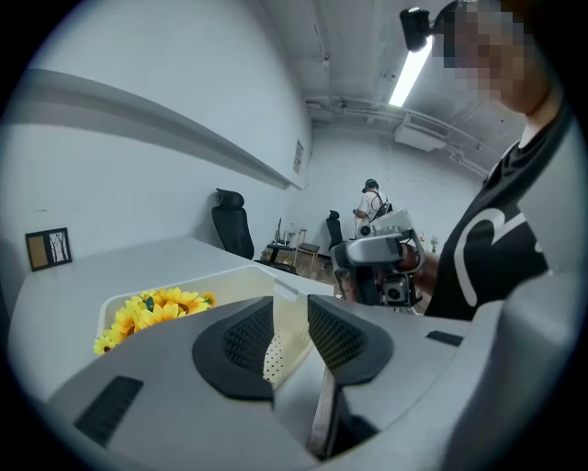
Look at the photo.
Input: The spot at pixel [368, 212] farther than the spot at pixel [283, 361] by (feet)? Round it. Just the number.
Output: 5
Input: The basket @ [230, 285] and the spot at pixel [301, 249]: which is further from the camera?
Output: spot at pixel [301, 249]
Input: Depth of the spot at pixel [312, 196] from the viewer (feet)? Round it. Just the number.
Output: 10
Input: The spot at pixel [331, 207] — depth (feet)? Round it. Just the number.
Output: 9
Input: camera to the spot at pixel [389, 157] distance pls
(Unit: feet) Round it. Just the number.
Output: 8
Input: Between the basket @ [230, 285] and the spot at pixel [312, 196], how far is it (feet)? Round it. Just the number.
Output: 9
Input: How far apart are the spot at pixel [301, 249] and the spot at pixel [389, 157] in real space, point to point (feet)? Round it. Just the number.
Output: 9
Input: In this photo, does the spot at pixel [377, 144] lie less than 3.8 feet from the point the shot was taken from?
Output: Nope
